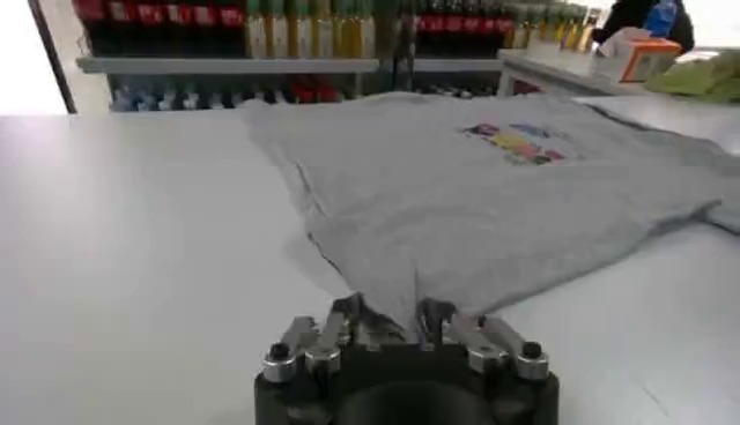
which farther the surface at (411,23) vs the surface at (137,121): the surface at (411,23)
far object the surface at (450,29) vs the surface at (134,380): the surface at (450,29)
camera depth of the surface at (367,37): 1279 mm
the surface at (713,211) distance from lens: 340 mm
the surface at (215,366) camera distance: 184 mm
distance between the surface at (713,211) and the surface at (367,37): 1160 mm
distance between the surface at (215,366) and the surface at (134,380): 35 mm
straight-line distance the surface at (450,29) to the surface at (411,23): 249 mm
